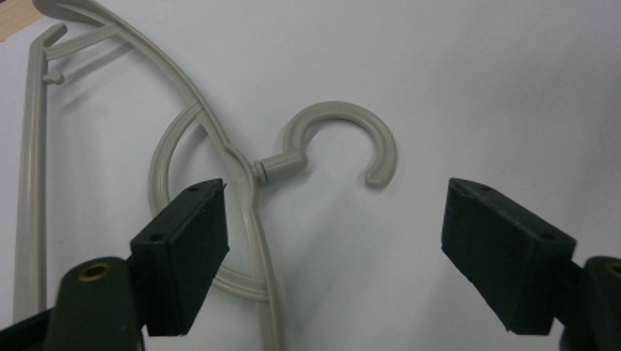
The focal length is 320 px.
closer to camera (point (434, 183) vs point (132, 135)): point (434, 183)
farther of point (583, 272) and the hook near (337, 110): hook near (337, 110)
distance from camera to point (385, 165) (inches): 7.3
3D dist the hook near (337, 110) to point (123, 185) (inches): 6.0
